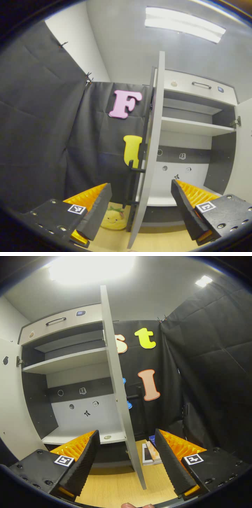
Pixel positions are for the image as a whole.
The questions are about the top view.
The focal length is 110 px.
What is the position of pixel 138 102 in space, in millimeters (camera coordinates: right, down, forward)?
(85, -182, 748)

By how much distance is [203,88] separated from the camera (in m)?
0.35

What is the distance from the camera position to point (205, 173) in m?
0.45

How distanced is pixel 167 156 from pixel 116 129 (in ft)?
1.22

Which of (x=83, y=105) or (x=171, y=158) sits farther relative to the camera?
(x=83, y=105)

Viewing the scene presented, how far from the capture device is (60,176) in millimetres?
721

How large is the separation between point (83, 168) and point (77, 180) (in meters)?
0.15

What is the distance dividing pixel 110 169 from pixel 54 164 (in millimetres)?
459

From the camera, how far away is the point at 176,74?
373 millimetres

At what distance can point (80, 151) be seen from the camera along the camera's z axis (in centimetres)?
76.5

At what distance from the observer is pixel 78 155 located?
2.501 feet

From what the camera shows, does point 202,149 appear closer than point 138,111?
Yes

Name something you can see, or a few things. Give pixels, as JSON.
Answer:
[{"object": "shoe cabinet", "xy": [196, 128]}, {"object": "yellow plush toy", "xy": [113, 217]}]

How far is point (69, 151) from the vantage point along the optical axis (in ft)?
2.52

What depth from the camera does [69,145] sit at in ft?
2.55

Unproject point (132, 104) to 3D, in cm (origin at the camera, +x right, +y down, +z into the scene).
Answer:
(3.9, -16.8, 74.2)

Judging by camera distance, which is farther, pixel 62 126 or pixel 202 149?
pixel 62 126

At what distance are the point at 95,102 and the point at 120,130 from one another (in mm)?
310
